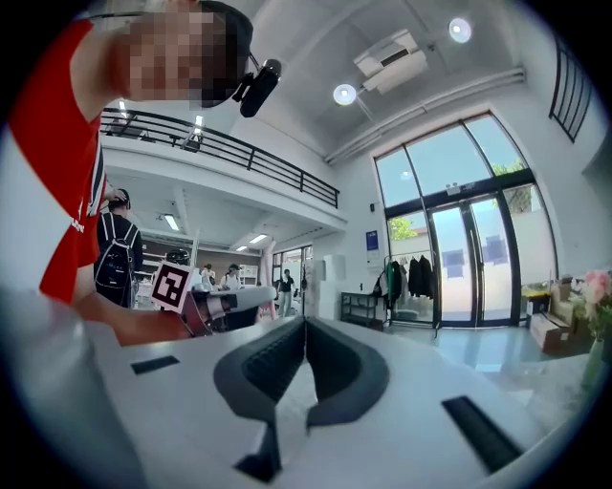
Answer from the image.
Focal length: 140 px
Q1. Is the point at (288, 134) nearer the camera than the point at (424, 186), or is it the reverse?
A1. point at (424, 186)

Q2. Which one is deeper in the image, the point at (251, 129) or the point at (296, 304)?
A2. point at (296, 304)

Q3. Could you tell me how far apart the point at (251, 129) and the point at (296, 304) really are? Report lengths in feet.
A3. 17.3

Q4. Judge whether the point at (410, 129) lies more than 20 ft away from the camera. Write 1 for yes and 0 for no.
A4. 0

Q5. Would the point at (275, 191) be more than 10 ft from the camera in this shot? Write 1 for yes and 0 for no.
A5. 0

